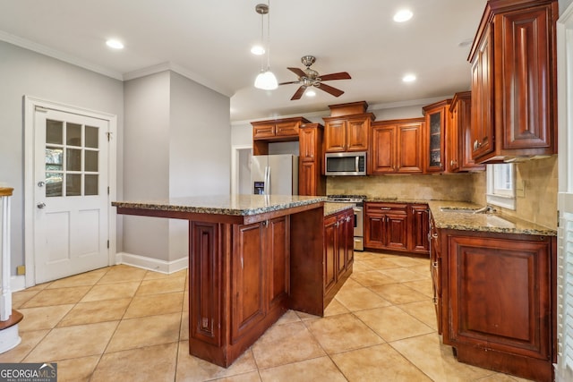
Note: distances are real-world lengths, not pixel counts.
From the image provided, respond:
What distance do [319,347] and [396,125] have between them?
378 cm

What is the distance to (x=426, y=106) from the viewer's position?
4.52 meters

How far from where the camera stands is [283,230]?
2305mm

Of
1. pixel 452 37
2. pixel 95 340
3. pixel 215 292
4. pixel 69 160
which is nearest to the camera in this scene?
pixel 215 292

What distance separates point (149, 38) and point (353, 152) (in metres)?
3.33

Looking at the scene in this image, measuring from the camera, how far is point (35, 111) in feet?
9.83

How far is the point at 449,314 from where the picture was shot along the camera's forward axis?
179 centimetres

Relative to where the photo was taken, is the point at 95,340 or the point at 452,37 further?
the point at 452,37

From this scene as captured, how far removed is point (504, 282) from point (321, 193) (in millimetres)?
3692

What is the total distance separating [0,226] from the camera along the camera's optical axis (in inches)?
75.1

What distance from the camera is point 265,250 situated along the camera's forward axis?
204cm

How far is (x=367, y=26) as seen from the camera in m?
2.61

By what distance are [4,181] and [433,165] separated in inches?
209

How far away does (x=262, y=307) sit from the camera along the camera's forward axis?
80.6 inches

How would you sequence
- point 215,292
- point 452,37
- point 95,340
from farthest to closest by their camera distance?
point 452,37 > point 95,340 > point 215,292

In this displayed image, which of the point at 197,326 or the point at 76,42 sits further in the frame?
the point at 76,42

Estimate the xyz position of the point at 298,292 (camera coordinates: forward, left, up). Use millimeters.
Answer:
(2436, -106, -883)

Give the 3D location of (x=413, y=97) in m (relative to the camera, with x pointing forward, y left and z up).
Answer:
(4.64, -2.11, 1.55)

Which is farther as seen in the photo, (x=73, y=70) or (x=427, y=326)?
(x=73, y=70)

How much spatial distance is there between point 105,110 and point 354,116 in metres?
3.71

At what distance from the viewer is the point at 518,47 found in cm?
156

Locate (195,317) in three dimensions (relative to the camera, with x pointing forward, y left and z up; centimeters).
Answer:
(176, 57, -80)

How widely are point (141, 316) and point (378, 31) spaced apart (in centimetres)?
335
